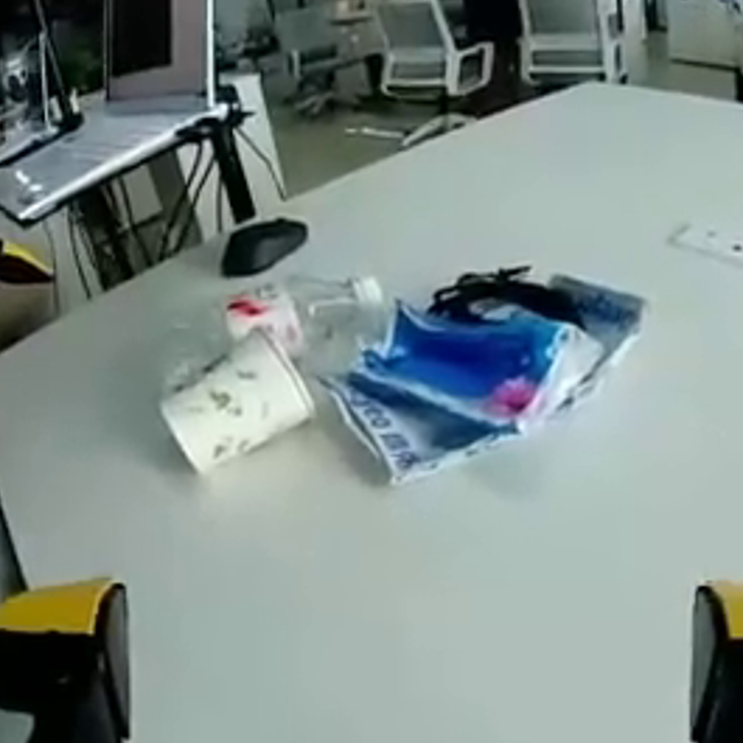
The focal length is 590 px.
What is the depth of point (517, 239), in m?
0.550
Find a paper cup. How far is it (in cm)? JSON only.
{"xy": [248, 399], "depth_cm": 33.6}
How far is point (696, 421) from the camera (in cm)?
31.9
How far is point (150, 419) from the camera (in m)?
0.409
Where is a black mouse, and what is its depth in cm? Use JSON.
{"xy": [262, 245], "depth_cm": 57.8}
